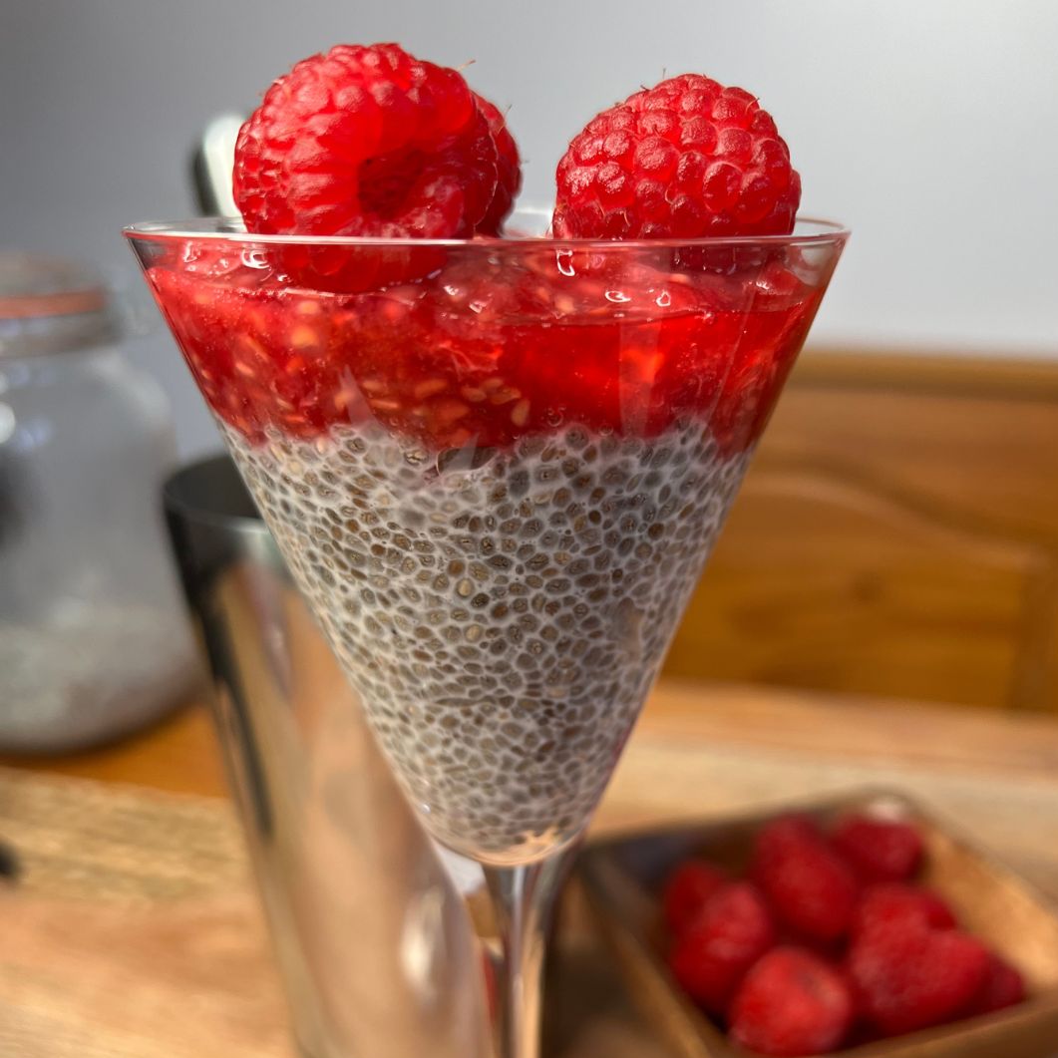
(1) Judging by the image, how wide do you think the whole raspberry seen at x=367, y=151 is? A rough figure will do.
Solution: 2 cm
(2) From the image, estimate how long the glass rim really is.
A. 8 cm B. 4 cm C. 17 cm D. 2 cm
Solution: A
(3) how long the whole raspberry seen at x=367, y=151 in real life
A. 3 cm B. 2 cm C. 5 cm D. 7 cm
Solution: A
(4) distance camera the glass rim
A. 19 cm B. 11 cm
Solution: A
